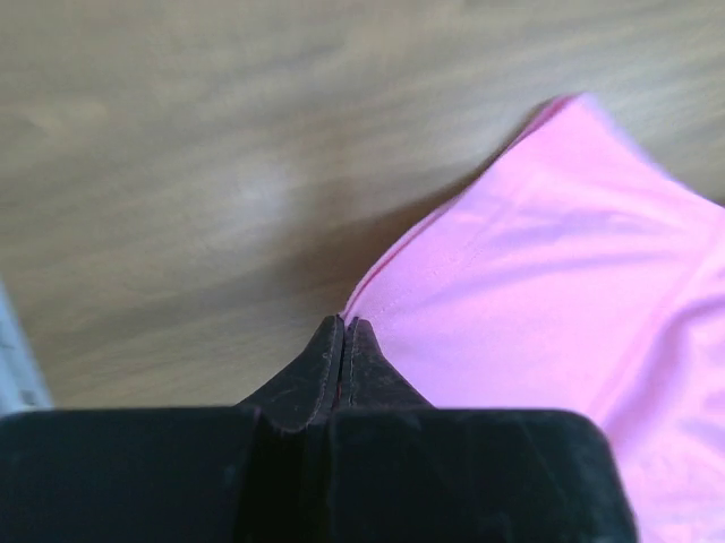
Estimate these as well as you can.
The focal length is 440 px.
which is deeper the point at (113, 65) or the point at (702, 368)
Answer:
the point at (702, 368)
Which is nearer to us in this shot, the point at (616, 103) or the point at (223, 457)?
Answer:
the point at (223, 457)
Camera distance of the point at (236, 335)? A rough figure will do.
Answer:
22 cm
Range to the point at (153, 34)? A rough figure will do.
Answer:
19 cm
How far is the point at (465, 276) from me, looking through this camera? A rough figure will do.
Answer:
22 cm
